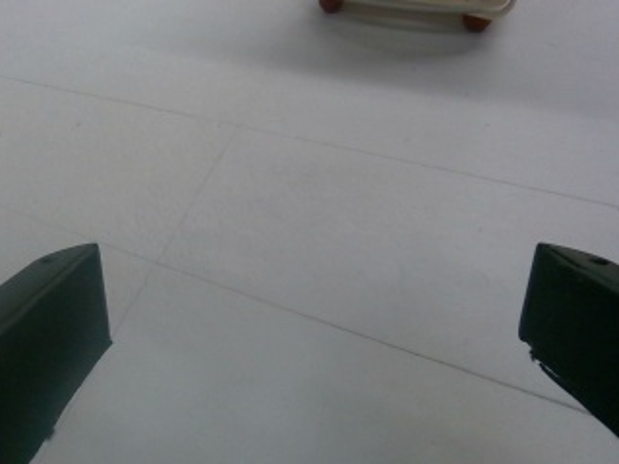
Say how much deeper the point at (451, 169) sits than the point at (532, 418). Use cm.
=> Roughly 5.7 cm farther from the camera.
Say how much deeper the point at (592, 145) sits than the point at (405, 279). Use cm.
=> Roughly 3.1 cm farther from the camera.
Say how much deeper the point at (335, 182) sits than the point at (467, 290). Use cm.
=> Roughly 3.2 cm farther from the camera.
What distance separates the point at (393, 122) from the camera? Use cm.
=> 22.9 cm, roughly.
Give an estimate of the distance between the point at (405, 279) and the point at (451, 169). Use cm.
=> Straight line: 6.5 cm.
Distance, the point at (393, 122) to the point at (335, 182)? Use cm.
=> The distance is about 5.0 cm.
